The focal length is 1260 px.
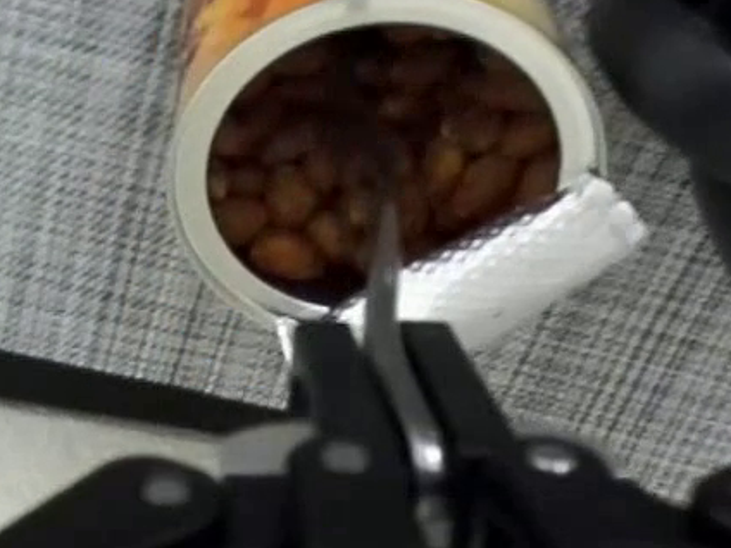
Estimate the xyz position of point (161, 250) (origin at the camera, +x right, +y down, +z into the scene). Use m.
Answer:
(-0.055, -0.006, 0.334)

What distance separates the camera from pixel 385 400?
158 millimetres

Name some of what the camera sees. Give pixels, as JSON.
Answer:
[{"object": "spoon", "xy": [387, 271]}]

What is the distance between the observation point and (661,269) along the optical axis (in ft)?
1.15

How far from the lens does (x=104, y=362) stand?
1.172 feet

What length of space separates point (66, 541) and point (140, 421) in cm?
27.4

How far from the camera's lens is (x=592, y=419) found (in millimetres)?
383

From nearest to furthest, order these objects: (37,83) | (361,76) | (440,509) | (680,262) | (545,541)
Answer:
(545,541)
(440,509)
(361,76)
(37,83)
(680,262)

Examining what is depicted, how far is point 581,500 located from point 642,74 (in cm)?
12.3

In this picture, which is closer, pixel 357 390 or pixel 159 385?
pixel 357 390

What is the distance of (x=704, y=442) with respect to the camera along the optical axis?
15.26 inches

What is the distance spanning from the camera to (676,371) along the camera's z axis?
0.37 m

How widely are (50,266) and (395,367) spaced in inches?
7.56

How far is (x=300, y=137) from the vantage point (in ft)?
0.79

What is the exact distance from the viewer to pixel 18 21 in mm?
289

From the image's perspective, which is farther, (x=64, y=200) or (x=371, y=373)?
(x=64, y=200)

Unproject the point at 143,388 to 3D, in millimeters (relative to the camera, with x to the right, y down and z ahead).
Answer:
(-66, 34, 370)

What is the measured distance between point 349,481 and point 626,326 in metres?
0.25
